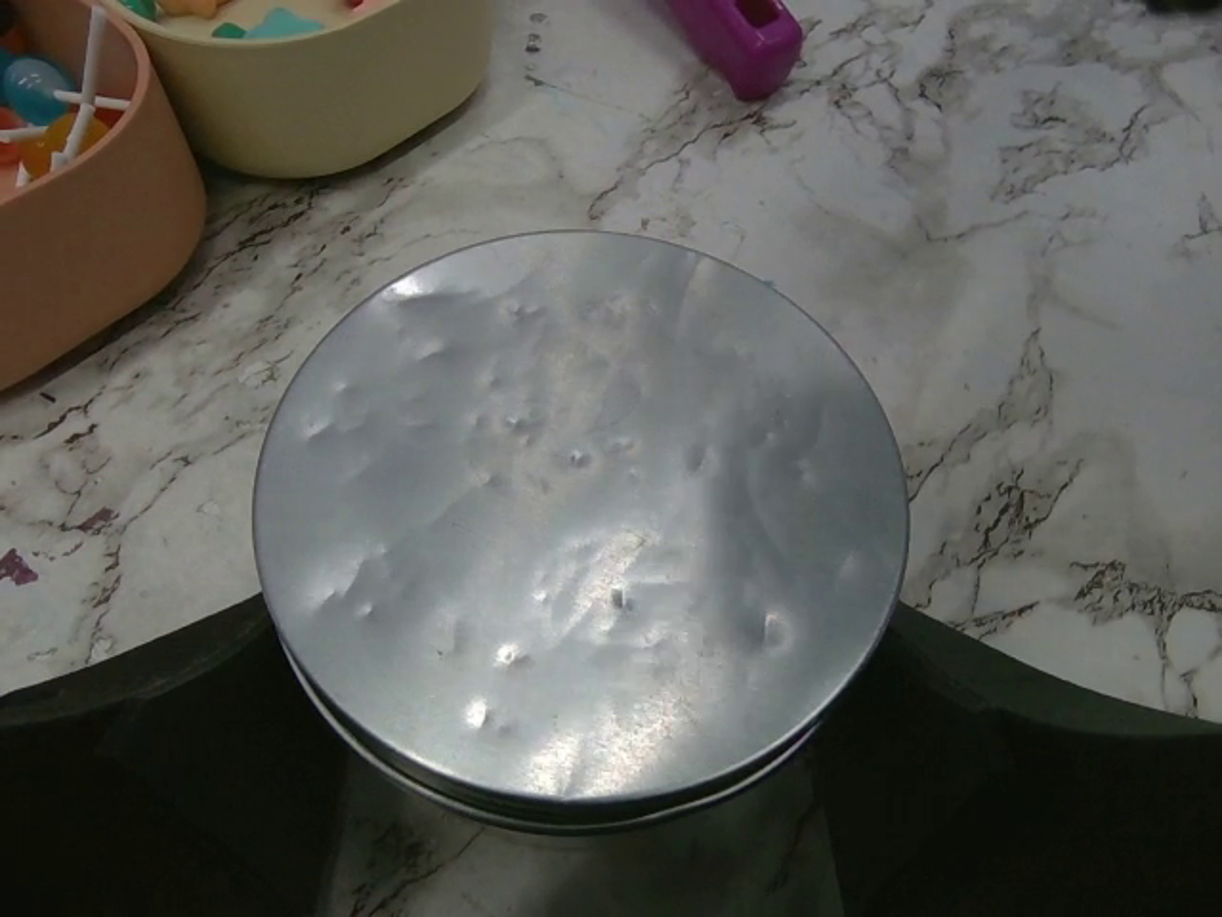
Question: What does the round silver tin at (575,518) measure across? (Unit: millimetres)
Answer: around 78 millimeters

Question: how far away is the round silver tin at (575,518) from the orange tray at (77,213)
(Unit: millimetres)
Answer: around 131 millimeters

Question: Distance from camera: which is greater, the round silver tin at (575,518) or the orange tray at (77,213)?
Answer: the orange tray

